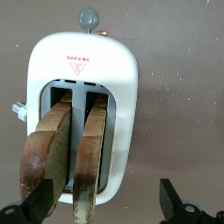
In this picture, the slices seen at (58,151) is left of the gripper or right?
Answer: Left.
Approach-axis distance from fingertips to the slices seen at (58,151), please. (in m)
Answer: 0.023 m.
